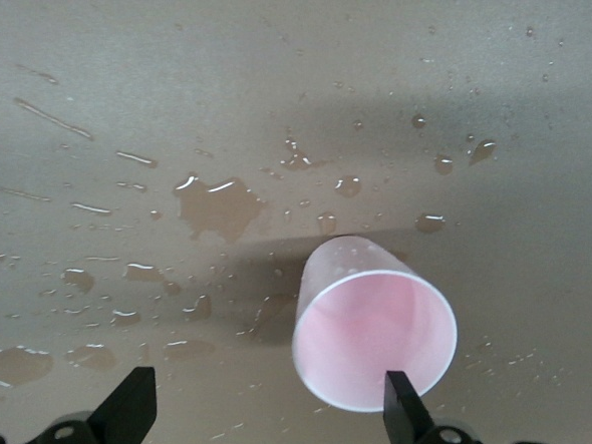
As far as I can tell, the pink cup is 22.0 centimetres from the camera.
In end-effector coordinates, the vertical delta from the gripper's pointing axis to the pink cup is 0.6 centimetres up.
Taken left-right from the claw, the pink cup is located 7.1 centimetres right.
